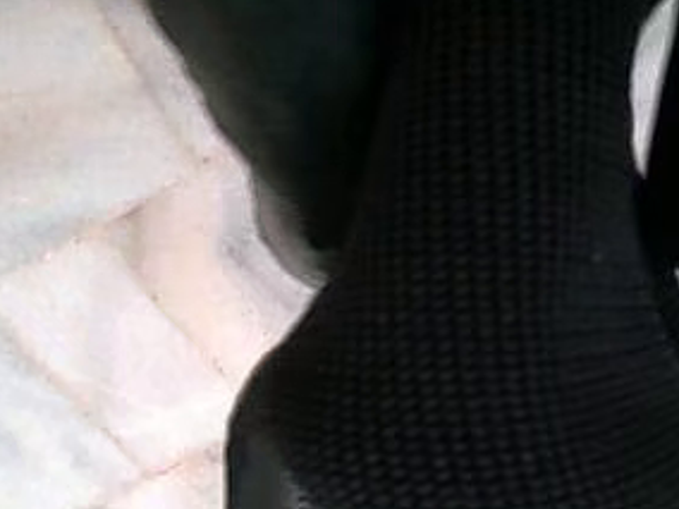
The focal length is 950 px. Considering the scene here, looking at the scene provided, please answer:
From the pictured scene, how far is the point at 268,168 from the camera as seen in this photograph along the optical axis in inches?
3.00

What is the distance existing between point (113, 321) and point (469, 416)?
921 millimetres

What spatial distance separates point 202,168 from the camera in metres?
0.902

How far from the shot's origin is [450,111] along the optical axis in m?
0.060

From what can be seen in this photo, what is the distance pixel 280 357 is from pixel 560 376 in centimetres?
1.9

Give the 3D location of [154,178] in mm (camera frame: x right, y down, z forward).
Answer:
(-165, -67, 906)

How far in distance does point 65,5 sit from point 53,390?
363 mm

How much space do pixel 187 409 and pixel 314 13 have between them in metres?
0.941

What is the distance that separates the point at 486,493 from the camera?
0.185 ft

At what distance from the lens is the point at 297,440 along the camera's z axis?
0.061 metres

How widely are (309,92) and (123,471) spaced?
3.235 feet

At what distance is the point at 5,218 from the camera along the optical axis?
3.019 feet

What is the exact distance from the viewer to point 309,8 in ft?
0.205

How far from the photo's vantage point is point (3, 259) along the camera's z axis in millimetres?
933

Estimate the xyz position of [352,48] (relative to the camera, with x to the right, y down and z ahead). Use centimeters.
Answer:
(0.1, -1.4, 6.6)

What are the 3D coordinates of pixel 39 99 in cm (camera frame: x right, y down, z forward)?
(-25.6, -13.2, 88.5)

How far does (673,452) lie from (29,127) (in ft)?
2.924

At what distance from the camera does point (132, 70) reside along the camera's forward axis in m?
0.873
